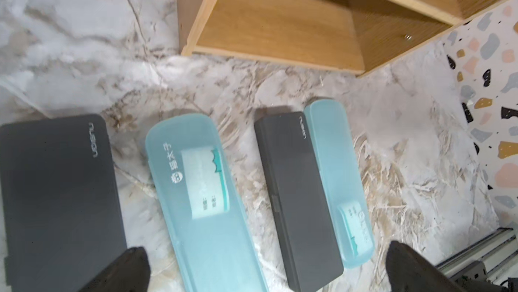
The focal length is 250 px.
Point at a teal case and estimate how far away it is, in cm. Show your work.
Position in the image: (199, 199)
Edges: (170, 236), (244, 214)
Apparent span = sqrt((244 - 170)^2 + (236 - 214)^2) = 77 px
Actual span: about 7.5 cm
Depth = focal length * actual span / apparent span = 250 * 7.5 / 77 = 24.4 cm
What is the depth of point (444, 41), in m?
0.740
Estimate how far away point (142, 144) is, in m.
0.250
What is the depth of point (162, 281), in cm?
23.0
